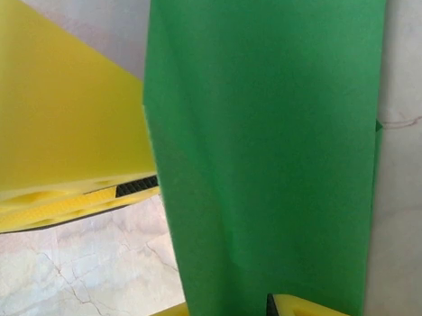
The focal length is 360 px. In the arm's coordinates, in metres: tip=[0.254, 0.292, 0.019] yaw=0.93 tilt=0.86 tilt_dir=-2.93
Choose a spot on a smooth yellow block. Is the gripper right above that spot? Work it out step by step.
Smooth yellow block: at (38, 114)
Spot straight below the gripper: (246, 312)
Error right in the picture ≈ -0.001 m
Error up in the picture ≈ 0.044 m
Picture right, in the arm's axes = (cos(yaw), sin(yaw)) = (cos(0.93), sin(0.93)) = (0.598, 0.802)
Picture up, in the arm's axes = (-sin(yaw), cos(yaw)) = (-0.802, 0.598)
Move = error right × picture right + error up × picture up = -0.001 × (0.598, 0.802) + 0.044 × (-0.802, 0.598) = (-0.036, 0.026) m
Target = tip + move = (0.254, 0.292) + (-0.036, 0.026) = (0.218, 0.318) m
Distance to move = √((-0.036)² + 0.026²) = 0.044 m
Lined up (within 0.02 m)? 0.044 ≥ 0.02, so no
